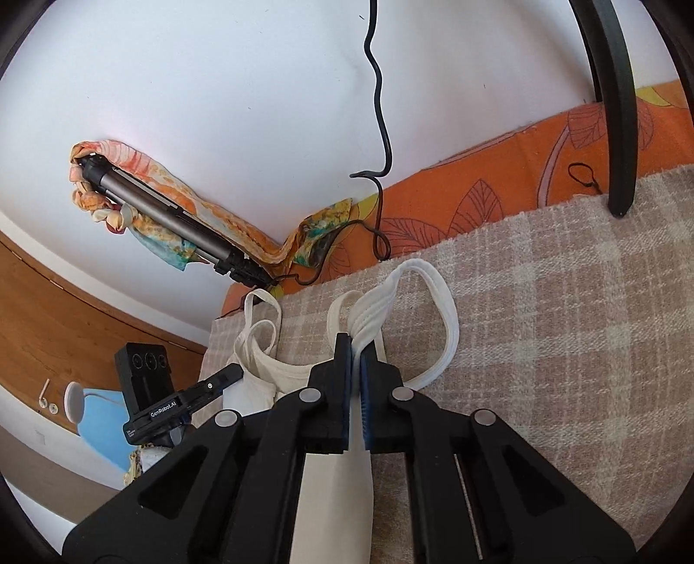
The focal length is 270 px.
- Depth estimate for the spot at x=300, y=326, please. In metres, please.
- 0.246 metres
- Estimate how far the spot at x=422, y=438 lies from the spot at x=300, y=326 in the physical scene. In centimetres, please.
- 19.7 centimetres
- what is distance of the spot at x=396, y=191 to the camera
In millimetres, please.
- 227 millimetres
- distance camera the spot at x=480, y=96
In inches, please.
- 5.4 inches
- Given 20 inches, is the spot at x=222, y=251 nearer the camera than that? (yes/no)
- yes
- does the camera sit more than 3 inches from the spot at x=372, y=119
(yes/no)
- yes
